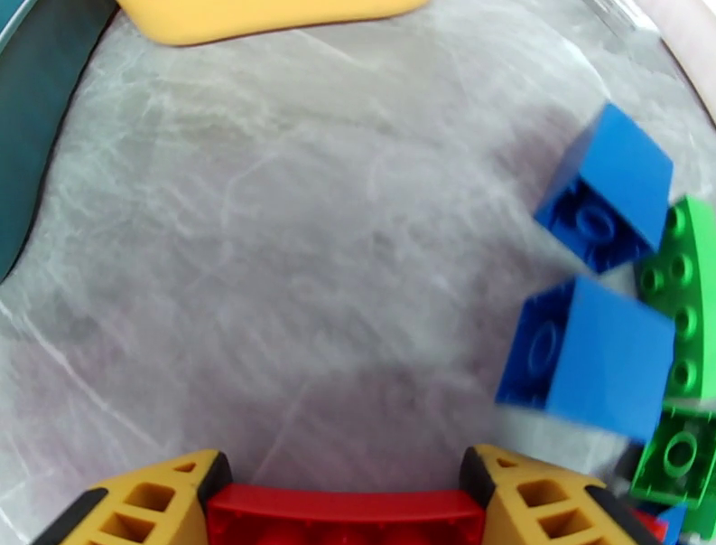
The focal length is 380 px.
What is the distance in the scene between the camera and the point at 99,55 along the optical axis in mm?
131

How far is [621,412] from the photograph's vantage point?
2.63 inches

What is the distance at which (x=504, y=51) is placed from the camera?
5.06 inches

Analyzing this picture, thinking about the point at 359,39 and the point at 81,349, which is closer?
the point at 81,349

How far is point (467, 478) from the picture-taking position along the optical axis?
0.08 metres

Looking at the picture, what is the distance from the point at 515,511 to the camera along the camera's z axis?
0.06m

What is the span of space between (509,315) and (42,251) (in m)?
0.17

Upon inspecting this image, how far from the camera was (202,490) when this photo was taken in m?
0.07

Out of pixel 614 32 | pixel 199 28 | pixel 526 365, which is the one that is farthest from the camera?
pixel 614 32

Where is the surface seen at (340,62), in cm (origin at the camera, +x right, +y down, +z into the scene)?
(-0.6, -7.7, 12.4)

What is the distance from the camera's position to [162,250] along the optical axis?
10.7 cm

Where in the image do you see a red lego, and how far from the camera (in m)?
(345,523), 0.066 m

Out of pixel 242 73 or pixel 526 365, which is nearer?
pixel 526 365

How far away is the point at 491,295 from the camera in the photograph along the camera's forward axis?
10.4cm

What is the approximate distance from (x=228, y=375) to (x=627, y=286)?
132 millimetres

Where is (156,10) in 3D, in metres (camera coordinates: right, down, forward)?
(-0.073, -0.097, 0.097)

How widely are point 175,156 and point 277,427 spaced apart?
0.09m

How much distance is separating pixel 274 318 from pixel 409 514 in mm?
62
